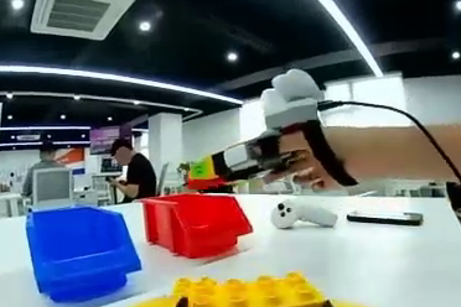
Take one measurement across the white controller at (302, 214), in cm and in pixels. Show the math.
Physical size: about 12.8 cm
Endpoints: (270, 214), (335, 214)
Apparent size = 335 - 270 = 65 px
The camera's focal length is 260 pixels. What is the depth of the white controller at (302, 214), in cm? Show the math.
Distance from the camera = focal length * physical size / apparent size = 260 * 12.8 / 65 = 51.2 cm
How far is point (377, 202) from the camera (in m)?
0.747
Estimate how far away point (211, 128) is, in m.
6.140
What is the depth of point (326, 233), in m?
0.448
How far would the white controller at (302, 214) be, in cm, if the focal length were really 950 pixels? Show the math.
Distance from the camera = focal length * physical size / apparent size = 950 * 12.8 / 65 = 187.1 cm
